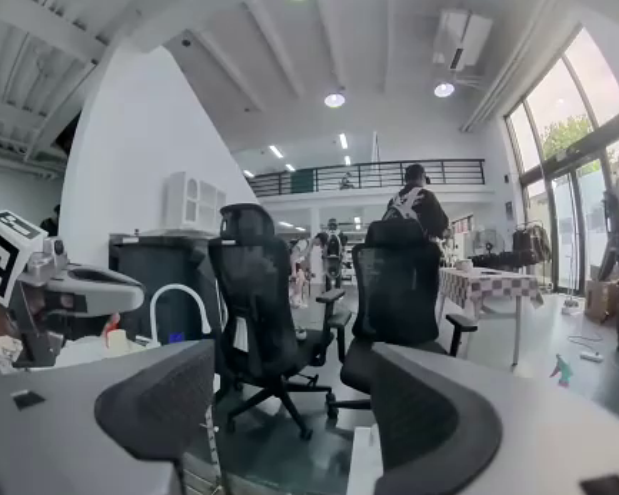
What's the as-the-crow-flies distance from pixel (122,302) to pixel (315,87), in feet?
25.2 ft or so.
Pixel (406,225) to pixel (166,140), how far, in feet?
8.8 ft
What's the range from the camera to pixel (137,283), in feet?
Approximately 0.7 ft.
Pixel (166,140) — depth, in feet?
Pixel (166,140) sits about 6.9 ft away.
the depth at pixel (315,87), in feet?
It's 19.4 ft away.
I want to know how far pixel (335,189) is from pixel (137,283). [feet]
It comes to 21.4 ft.
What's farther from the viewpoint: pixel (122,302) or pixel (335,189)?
Pixel (335,189) is the farther one.
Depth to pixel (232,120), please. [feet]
Somewhere near 20.8 ft.
